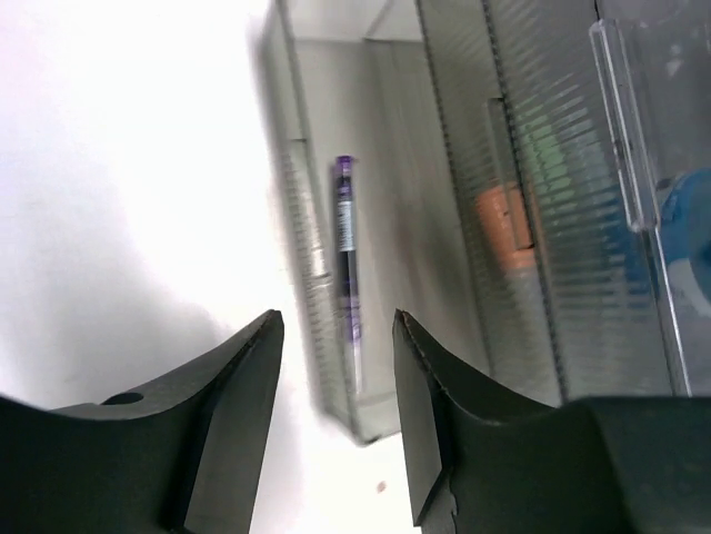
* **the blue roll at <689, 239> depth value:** 0.162 m
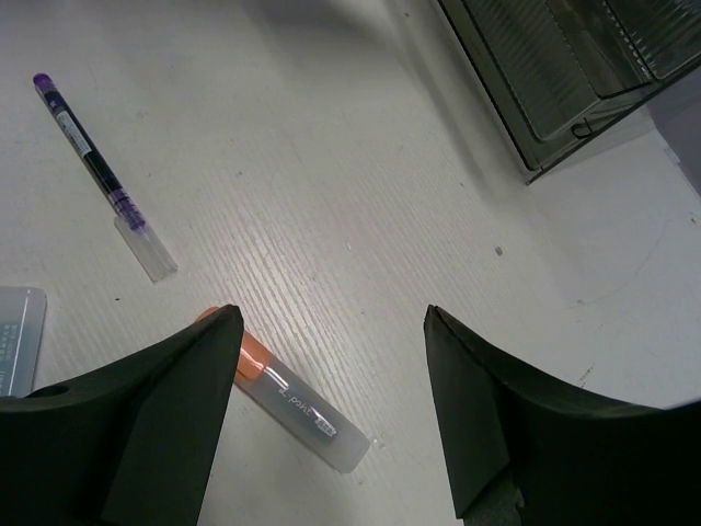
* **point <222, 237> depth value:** 0.259 m
